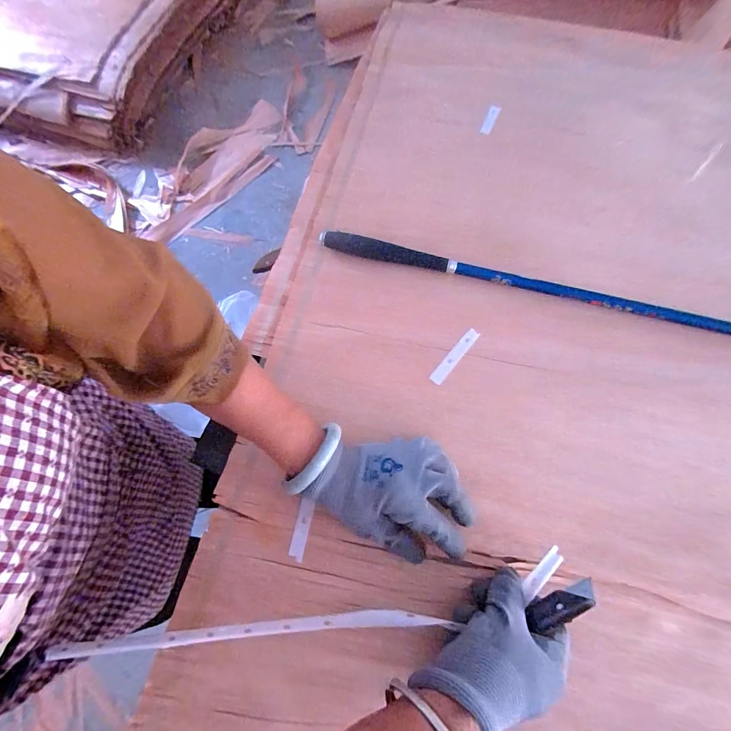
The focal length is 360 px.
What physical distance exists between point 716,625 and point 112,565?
605 mm

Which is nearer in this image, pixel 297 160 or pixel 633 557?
pixel 633 557

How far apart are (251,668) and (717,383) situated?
520mm

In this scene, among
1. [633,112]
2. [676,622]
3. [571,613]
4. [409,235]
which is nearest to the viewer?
[571,613]

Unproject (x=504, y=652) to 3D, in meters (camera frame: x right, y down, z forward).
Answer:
(0.091, 0.188, 0.235)

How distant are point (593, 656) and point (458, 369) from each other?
0.888 feet

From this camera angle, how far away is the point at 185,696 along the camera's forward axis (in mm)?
287

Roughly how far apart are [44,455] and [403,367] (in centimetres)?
29.5

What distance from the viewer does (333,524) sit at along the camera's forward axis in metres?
0.336

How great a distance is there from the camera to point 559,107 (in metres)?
0.509

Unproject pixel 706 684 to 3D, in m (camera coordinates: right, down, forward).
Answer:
(0.279, 0.261, 0.294)

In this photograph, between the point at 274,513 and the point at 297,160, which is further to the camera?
the point at 297,160

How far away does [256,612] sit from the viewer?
307 millimetres

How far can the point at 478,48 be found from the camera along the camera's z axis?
551 mm

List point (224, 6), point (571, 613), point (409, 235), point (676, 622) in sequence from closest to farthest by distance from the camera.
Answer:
point (571, 613) < point (676, 622) < point (409, 235) < point (224, 6)

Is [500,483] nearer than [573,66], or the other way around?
[500,483]

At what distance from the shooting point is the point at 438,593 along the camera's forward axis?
0.317 metres

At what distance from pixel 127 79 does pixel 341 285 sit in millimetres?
1753

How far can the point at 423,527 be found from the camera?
29.0 cm

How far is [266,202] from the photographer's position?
1484mm

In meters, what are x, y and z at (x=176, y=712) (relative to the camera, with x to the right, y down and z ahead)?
(-0.149, 0.273, 0.283)

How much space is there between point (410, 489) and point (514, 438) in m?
0.138

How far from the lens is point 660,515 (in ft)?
1.098
